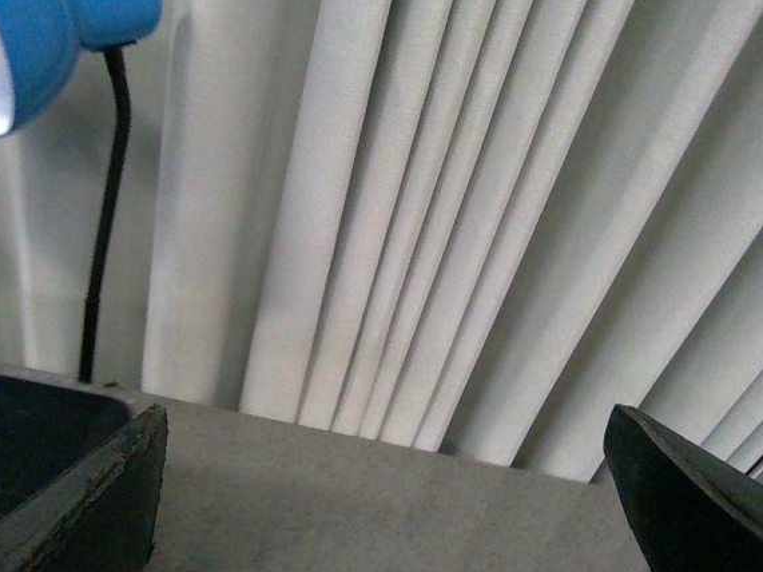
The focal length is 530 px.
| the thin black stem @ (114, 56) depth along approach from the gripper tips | 28cm |
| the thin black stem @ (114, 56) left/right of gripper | left |
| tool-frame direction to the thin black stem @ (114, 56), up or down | up |
